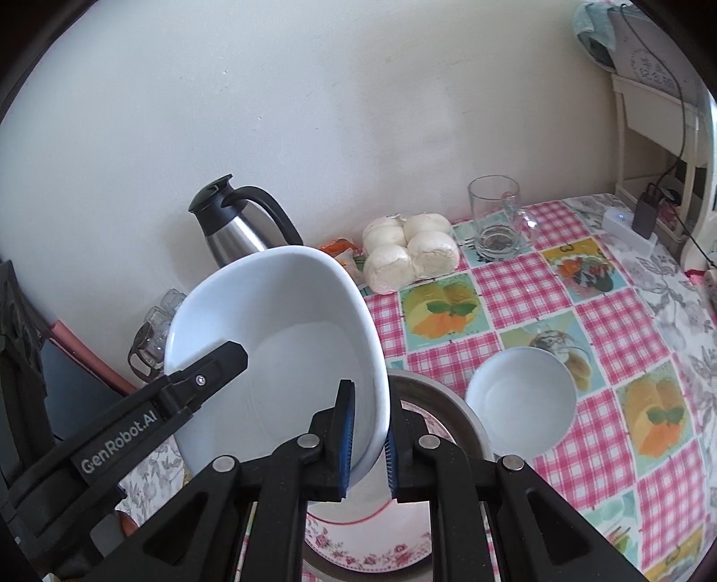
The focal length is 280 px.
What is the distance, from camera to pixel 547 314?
0.31m

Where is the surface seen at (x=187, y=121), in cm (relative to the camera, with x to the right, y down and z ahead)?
(-33.0, -36.5, 34.2)

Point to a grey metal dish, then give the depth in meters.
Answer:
[448, 398], 0.245 meters

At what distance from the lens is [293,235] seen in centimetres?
39.0

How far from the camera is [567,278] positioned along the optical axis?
0.32m

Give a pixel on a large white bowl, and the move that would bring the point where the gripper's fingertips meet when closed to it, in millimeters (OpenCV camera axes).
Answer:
(278, 340), offset (-48, -22, 18)

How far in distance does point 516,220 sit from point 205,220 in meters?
0.46

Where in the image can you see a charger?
(627, 224)

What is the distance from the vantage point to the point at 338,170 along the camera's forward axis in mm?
457

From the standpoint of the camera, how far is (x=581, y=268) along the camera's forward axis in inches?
12.61

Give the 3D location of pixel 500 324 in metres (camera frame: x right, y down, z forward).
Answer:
(0.180, 0.012, 0.331)

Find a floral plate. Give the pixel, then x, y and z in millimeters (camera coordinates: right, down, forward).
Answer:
[359, 537], at (-4, 218, 207)

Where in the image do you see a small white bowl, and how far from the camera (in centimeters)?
(522, 412), 23.8 centimeters

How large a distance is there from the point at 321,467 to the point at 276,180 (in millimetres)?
521

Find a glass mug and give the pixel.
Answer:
[495, 219]

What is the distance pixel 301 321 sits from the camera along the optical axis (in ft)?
0.47

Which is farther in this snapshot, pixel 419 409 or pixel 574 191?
pixel 574 191

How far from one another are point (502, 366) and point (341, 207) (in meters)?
0.42

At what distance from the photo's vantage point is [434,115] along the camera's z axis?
37.3 cm

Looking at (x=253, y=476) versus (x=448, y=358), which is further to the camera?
(x=448, y=358)

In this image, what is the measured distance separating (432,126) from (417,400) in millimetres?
440

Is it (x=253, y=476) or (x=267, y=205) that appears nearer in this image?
(x=253, y=476)

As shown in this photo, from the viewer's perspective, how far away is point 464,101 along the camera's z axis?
1.131 feet
